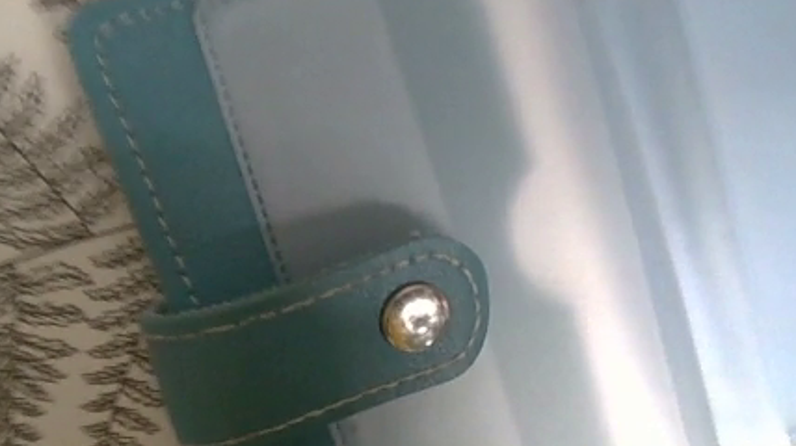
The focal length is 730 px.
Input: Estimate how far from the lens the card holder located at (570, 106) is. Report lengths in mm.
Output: About 108 millimetres.
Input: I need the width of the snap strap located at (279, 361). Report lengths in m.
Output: 0.020 metres or so.
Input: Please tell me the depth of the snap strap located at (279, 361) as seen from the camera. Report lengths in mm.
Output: Roughly 97 millimetres.
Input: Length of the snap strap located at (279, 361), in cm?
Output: Somewhere around 4.7 centimetres.
